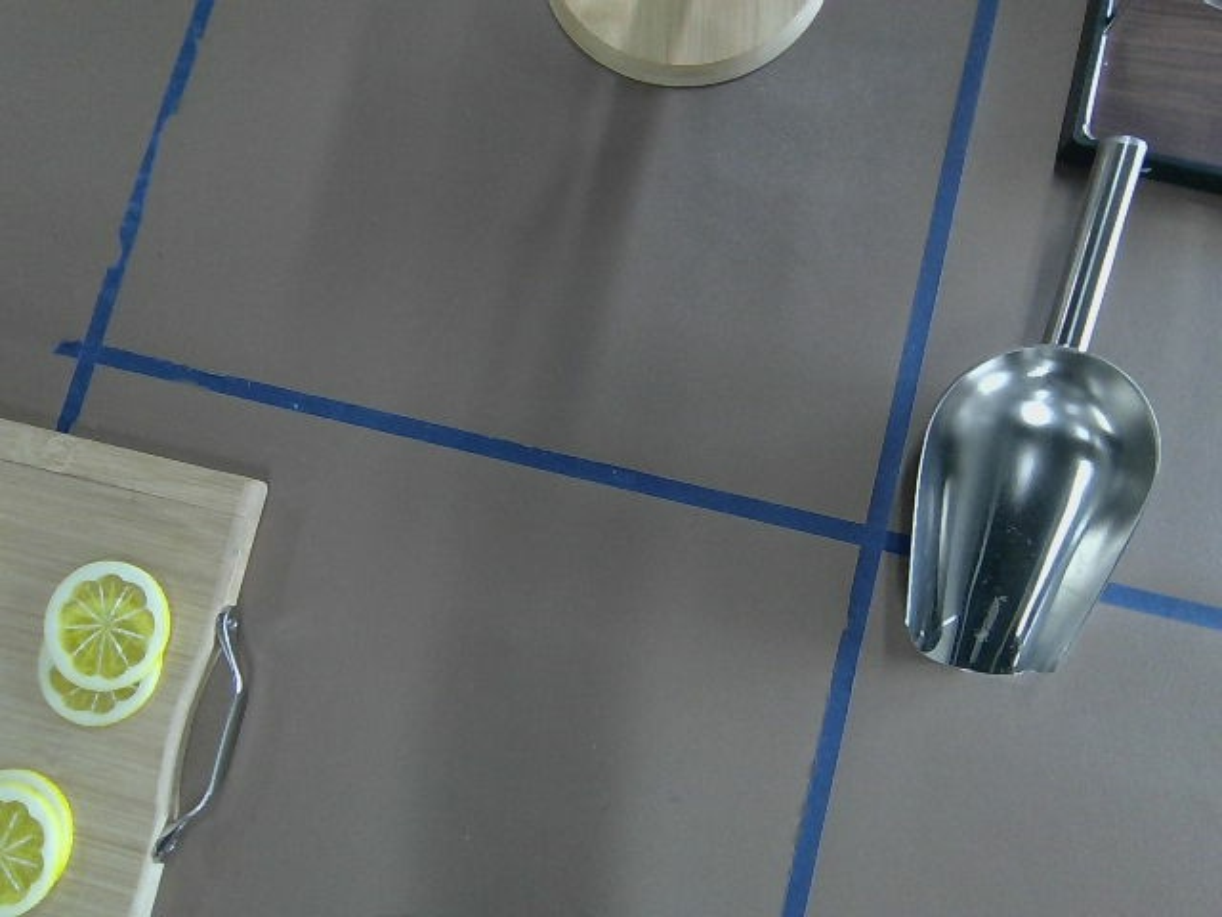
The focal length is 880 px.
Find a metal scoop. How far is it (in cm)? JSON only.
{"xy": [1041, 440], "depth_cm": 38.0}
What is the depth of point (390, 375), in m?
0.439
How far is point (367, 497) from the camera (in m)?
0.432
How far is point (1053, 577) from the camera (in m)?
0.381
